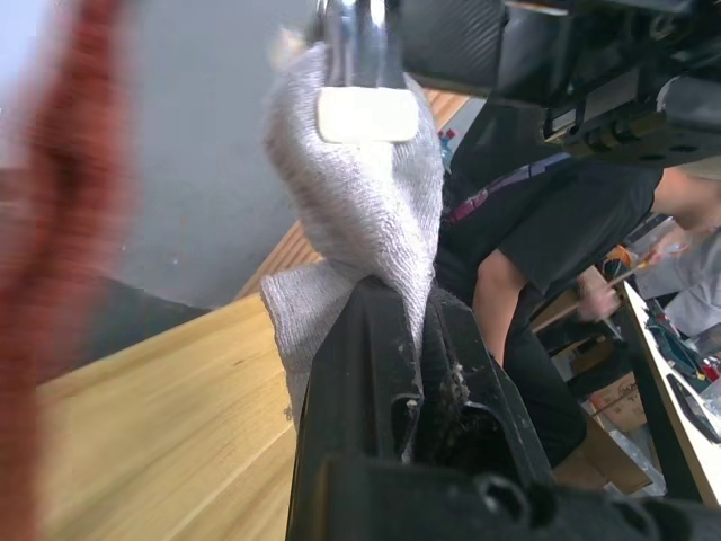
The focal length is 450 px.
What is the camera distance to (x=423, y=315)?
0.080 m

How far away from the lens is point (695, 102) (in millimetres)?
101

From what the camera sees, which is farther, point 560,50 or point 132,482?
point 132,482

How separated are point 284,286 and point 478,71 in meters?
0.084

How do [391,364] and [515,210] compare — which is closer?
[391,364]

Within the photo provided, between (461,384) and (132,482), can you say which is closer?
(461,384)

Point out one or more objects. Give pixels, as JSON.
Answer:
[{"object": "person", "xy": [540, 247]}]

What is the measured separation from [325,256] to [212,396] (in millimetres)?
230

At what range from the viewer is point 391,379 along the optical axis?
62mm

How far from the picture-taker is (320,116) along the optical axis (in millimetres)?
87

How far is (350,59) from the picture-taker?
92 millimetres

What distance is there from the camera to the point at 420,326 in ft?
0.256

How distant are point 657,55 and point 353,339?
0.332 feet

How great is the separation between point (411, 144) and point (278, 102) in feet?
0.094

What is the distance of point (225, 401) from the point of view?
0.295 m

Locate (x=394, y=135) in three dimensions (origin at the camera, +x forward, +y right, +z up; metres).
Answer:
(0.091, 0.007, 0.027)

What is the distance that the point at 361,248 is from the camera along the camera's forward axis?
0.089 meters

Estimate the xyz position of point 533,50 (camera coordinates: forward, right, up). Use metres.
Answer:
(0.129, 0.051, 0.065)
